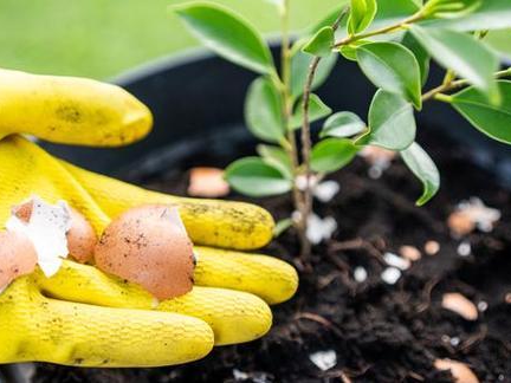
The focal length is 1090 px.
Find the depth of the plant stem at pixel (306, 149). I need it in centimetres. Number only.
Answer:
41.5
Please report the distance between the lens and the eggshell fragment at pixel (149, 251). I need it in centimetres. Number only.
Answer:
39.4
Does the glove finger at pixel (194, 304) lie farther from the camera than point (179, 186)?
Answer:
No.
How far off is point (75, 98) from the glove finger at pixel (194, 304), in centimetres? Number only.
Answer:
8.7
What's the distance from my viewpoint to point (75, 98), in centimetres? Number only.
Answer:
39.9
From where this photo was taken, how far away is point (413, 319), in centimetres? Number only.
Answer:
44.7
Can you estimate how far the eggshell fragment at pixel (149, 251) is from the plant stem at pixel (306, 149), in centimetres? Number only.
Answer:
7.3
